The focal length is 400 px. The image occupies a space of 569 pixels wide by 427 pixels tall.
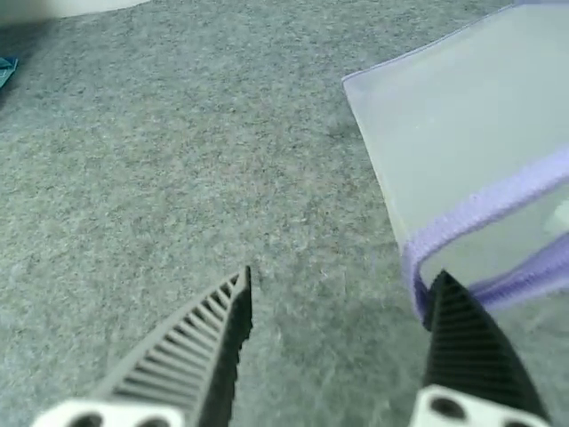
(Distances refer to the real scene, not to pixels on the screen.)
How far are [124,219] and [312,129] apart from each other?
0.141 metres

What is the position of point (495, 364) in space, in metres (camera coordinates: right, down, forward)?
(0.043, 0.030, 0.082)

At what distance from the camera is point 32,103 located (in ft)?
1.094

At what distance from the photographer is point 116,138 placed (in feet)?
0.987

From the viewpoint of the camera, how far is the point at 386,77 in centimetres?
30.9

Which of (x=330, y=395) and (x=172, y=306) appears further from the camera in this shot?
(x=172, y=306)

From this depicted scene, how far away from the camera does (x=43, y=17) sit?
40.6 cm

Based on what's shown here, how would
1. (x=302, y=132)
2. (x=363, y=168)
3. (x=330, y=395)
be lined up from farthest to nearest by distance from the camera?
(x=302, y=132) → (x=363, y=168) → (x=330, y=395)

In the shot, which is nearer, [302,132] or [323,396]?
[323,396]

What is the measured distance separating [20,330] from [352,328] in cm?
18.3

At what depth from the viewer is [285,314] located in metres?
0.213

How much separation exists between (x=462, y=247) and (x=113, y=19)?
381 mm

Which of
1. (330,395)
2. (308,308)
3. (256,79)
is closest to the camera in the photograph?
(330,395)

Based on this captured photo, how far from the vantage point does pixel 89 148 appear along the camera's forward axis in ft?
0.978

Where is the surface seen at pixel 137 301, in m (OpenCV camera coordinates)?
(-0.082, 0.049, 0.226)

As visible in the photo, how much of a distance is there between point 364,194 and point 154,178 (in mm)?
142

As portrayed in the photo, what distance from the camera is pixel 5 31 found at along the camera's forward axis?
40.4 centimetres

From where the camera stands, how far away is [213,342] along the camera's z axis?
0.089 m

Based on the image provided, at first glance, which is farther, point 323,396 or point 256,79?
point 256,79

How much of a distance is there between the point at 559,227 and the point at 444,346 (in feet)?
0.556

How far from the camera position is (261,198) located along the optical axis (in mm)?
257

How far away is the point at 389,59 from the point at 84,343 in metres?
0.291

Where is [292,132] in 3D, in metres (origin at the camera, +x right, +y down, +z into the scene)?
(0.007, -0.059, 0.287)
